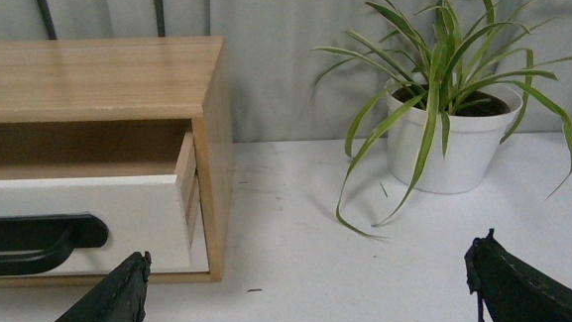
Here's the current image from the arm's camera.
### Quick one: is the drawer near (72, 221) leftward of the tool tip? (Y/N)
Y

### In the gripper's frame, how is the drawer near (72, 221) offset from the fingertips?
13.5 cm to the left, 9.6 cm down, 13.5 cm forward

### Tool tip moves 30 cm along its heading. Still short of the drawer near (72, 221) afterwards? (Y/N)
N

